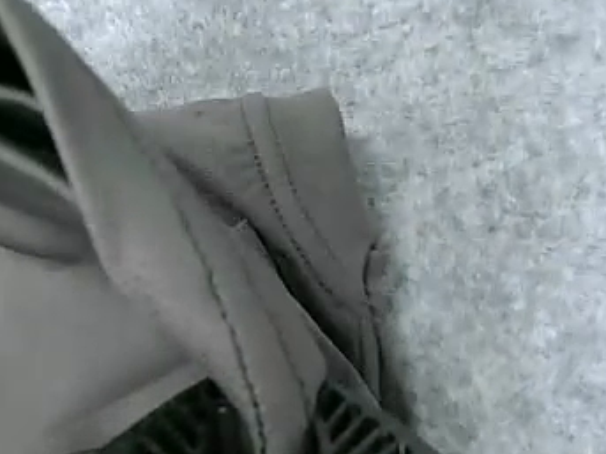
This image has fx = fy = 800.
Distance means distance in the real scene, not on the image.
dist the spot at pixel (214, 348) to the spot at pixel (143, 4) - 16 centimetres
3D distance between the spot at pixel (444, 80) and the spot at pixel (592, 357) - 10 centimetres
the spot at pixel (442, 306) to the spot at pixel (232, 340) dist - 14 centimetres
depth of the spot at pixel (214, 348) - 12 centimetres
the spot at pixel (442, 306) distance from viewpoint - 24 centimetres
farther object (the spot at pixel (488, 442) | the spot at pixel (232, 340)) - The spot at pixel (488, 442)
